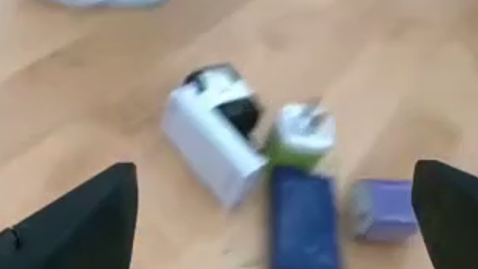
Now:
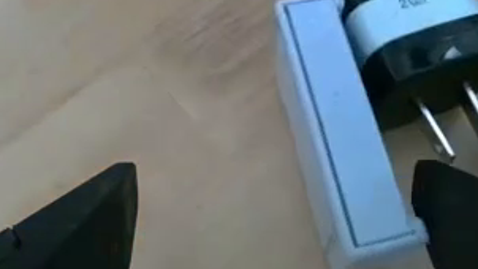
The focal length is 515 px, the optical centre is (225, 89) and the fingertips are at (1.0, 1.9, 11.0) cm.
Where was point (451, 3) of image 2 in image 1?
[240, 90]
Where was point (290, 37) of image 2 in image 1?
[181, 103]
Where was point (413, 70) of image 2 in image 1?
[226, 118]
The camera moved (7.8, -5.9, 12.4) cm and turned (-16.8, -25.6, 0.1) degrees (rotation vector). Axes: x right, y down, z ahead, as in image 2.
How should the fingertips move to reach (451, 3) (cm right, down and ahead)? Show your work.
Match in image 1: (240, 90)
Lens distortion: small
Without the rotation = (240, 90) rotated by (16.8, 25.6, -0.1) degrees = (499, -79)
Disparity in y = -79 − 3 = -82 px
Pixels from centre = -79 − 89 = -168 px
Depth = (focal length × move down − pixels from centre × move ahead) ÷ disparity = (515 × (-5.9) − (-168) × 12.4) ÷ (-82) = (-3038.5 − (-2083.2)) ÷ (-82) = -955.3 ÷ (-82) = 11.6 cm
Right of the camera = (x − centre x) × depth ÷ focal length = (451 − 225) × 11.6 ÷ 515 = 5.1 cm
Down from the camera = (y − centre y) × depth ÷ focal length = (3 − 89) × 11.6 ÷ 515 = -1.9 cm
From the fingertips = (right, down, depth) − fingertips = (5.1, -1.9, 11.6) − (1.0, 1.9, 11.0) = (4.1, -3.8, 0.6) cm
Between the fingers? no
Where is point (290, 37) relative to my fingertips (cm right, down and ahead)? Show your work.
Match in image 1: (181, 103)
Lens distortion: small
Without the rotation = (181, 103) rotated by (16.8, 25.6, -0.1) degrees = (424, -59)
Disparity in x = 424 − 290 = 134 px
Pixels from centre = 424 − 225 = 199 px
Depth = (focal length × move right − pixels from centre × move ahead) ÷ disparity = (515 × 7.8 − 199 × 12.4) ÷ 134 = (4017 − 2467.6) ÷ 134 = 1549.4 ÷ 134 = 11.6 cm
Right of the camera = (x − centre x) × depth ÷ focal length = (290 − 225) × 11.6 ÷ 515 = 1.5 cm
Down from the camera = (y − centre y) × depth ÷ focal length = (37 − 89) × 11.6 ÷ 515 = -1.2 cm
From the fingertips = (right, down, depth) − fingertips = (1.5, -1.2, 11.6) − (1.0, 1.9, 11.0) = (0.5, -3.1, 0.6) cm
Between the fingers? no
